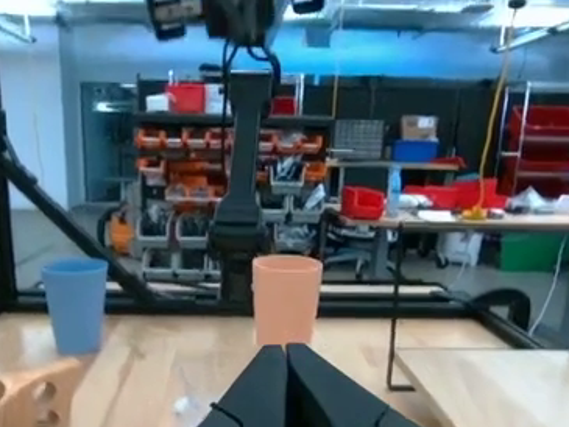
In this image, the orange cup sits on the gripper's right.
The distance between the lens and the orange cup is 51.4 cm.
